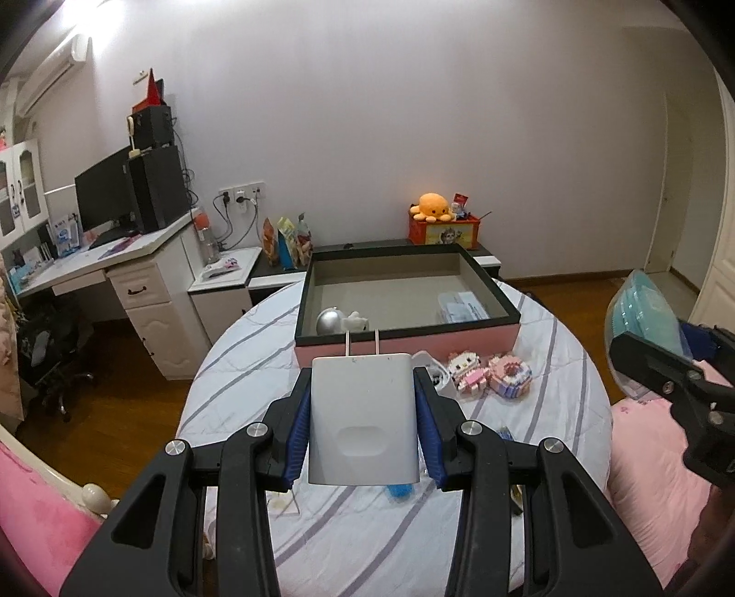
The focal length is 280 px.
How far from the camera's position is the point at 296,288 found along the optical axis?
513mm

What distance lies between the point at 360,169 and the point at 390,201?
0.233 metres

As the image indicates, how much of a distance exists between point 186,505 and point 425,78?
1.571 metres

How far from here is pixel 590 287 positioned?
173.2 cm

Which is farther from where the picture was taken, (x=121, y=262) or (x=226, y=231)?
(x=226, y=231)

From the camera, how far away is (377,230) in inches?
58.19

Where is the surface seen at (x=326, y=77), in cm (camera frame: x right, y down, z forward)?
(-15.8, -105.5, 101.7)

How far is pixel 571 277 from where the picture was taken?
1.786 m

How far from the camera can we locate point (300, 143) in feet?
3.905

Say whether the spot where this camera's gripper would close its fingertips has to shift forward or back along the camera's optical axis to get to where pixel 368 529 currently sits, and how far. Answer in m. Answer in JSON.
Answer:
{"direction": "forward", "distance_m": 0.047}

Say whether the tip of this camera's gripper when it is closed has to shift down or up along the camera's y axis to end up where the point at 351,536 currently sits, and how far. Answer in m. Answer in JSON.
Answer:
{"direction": "down", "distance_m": 0.157}

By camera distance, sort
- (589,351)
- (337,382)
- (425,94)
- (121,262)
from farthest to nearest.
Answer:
(589,351), (425,94), (121,262), (337,382)

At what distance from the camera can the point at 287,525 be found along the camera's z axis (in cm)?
18.1

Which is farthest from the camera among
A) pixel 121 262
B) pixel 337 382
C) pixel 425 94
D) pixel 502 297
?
pixel 425 94

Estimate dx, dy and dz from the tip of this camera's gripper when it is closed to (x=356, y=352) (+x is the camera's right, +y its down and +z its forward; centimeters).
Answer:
(-0.4, 2.2, 19.0)

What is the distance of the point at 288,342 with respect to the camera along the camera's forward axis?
386mm

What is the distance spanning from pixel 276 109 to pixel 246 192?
444mm

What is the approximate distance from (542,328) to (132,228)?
1618 millimetres

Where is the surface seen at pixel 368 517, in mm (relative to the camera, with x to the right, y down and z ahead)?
(7, 181, 188)

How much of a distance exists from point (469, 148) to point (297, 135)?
0.886 m

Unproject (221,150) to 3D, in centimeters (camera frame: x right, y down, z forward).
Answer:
(-69.1, -75.4, 114.2)

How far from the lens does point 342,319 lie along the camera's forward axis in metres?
0.339

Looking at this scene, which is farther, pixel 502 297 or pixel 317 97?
pixel 317 97

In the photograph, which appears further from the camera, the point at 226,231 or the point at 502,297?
the point at 226,231

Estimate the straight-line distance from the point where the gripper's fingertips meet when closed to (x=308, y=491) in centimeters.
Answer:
16.3

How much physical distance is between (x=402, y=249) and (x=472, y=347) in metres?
0.243

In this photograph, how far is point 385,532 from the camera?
17.5cm
